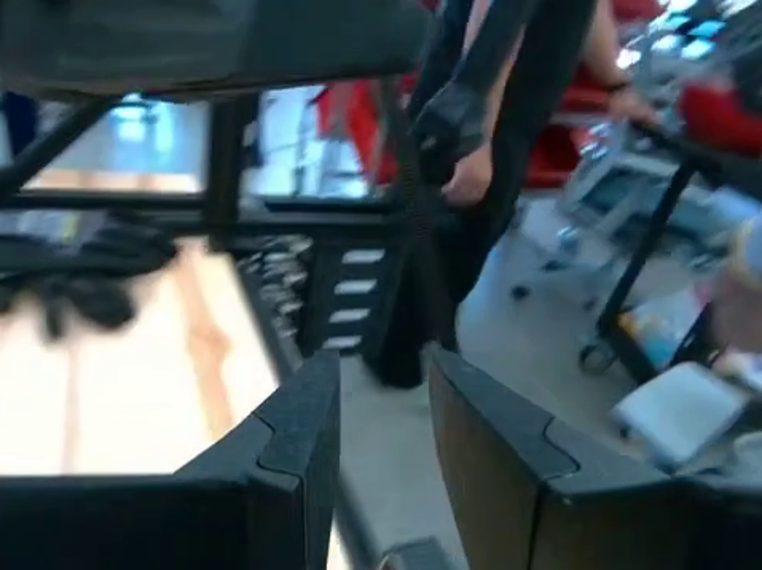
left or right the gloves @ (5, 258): left
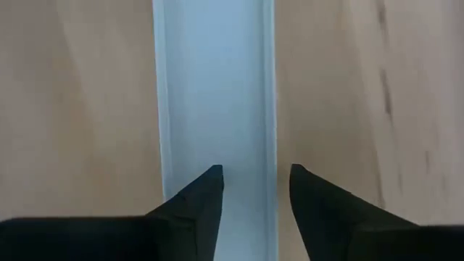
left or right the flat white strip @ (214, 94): left
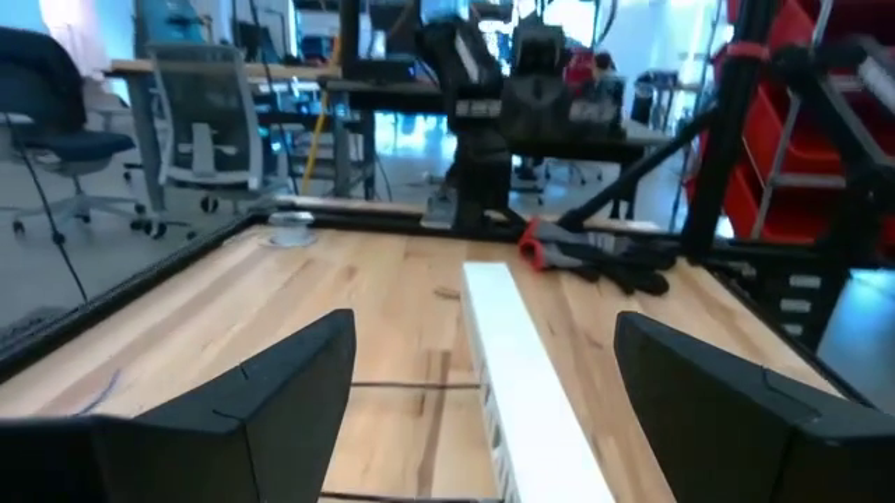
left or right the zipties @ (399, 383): left
